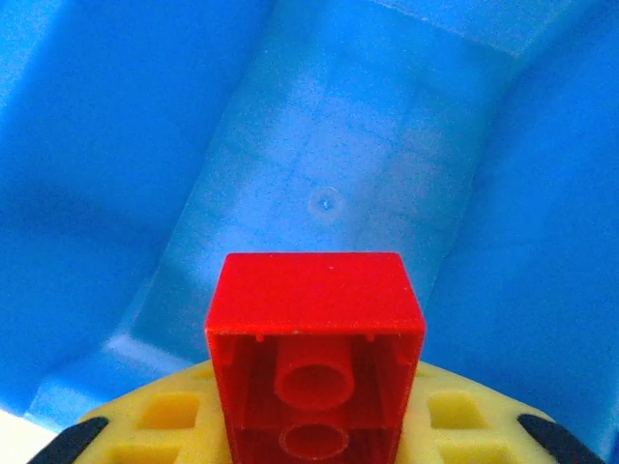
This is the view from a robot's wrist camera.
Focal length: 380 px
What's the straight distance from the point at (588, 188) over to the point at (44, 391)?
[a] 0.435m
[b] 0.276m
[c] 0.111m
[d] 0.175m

[d]

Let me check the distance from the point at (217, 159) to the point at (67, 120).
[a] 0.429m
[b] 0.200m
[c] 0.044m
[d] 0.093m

[d]

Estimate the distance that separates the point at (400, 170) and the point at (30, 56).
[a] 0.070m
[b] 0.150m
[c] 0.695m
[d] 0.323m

[b]

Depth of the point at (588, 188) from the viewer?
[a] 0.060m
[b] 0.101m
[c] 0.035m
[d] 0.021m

[b]

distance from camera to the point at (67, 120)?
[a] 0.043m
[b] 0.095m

[b]

